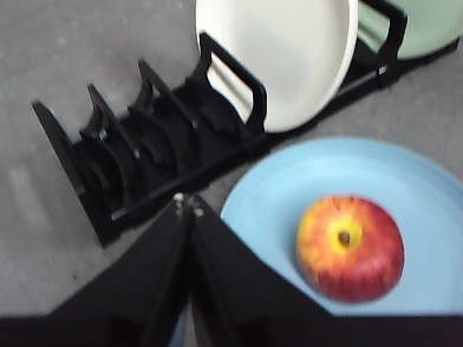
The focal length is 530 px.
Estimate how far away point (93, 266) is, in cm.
43.6
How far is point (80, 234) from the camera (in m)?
0.459
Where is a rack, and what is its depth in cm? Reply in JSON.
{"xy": [181, 136], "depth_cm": 49.8}
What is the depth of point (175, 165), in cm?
46.8
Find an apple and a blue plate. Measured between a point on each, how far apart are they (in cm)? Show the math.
Apple: pixel (351, 251), depth ≈ 37.5 cm
Blue plate: pixel (456, 268), depth ≈ 38.1 cm
Difference in the image plane ≈ 7.7 cm
Depth difference = 38.1 − 37.5 = 0.6 cm
Total distance = √(difference in the image plane² + depth difference²) = √(7.7² + 0.6²) = 7.7 cm
